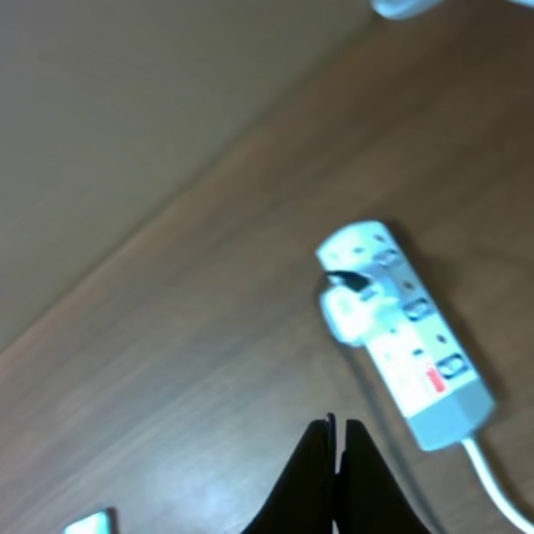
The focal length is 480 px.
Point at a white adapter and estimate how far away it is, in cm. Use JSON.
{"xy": [380, 310], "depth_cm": 37.9}
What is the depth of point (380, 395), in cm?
41.2
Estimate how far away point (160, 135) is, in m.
0.531
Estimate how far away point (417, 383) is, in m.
0.376
